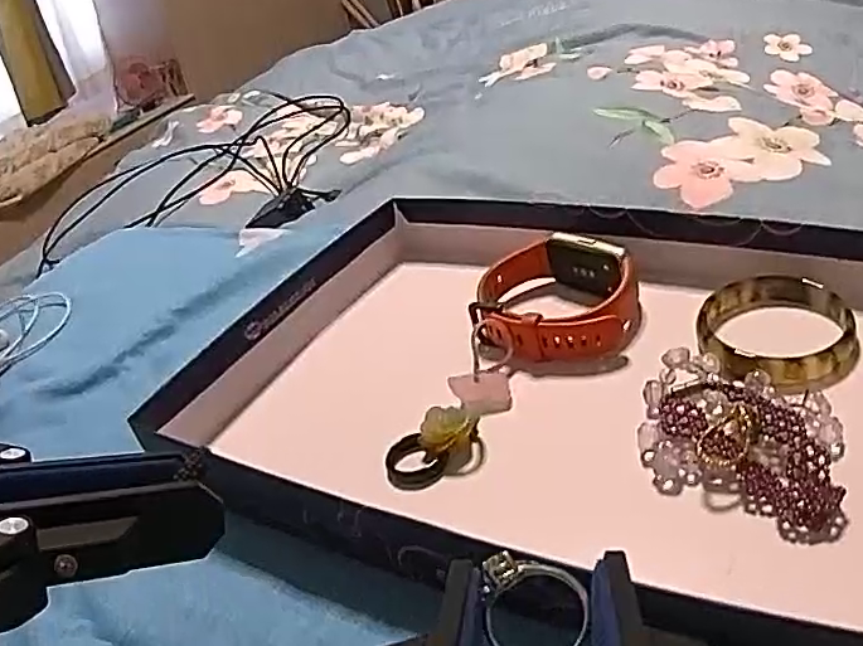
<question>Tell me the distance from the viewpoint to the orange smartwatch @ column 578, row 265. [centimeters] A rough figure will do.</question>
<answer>33 cm</answer>
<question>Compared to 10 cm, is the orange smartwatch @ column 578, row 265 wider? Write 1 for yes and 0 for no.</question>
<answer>0</answer>
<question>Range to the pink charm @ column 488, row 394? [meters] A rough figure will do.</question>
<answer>0.28 m</answer>
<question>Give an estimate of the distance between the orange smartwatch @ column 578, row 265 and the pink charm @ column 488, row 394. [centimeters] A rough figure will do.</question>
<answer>8 cm</answer>
